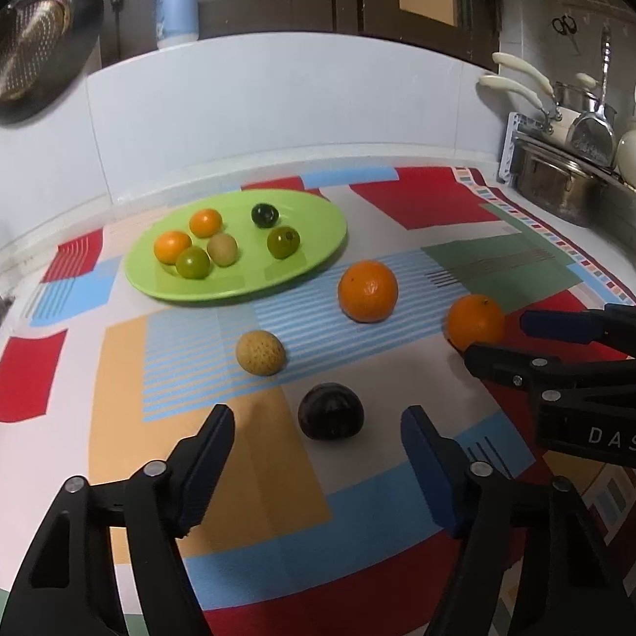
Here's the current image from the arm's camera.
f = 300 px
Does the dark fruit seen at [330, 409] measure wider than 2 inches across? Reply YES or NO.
NO
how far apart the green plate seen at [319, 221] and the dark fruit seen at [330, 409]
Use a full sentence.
The vector from the green plate seen at [319, 221] to the dark fruit seen at [330, 409] has a length of 8.4 inches.
